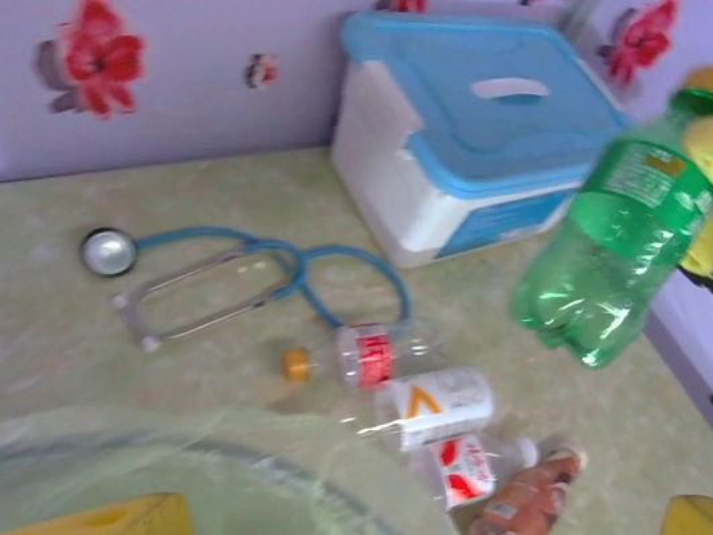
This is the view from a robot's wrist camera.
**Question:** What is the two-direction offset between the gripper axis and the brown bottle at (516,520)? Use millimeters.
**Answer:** 79 right and 302 down

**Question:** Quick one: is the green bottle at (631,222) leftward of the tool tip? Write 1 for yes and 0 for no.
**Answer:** 0

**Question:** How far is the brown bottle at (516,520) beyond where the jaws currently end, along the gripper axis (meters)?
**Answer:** 0.249

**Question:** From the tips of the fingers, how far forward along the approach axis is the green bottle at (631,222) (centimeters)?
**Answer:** 16.2

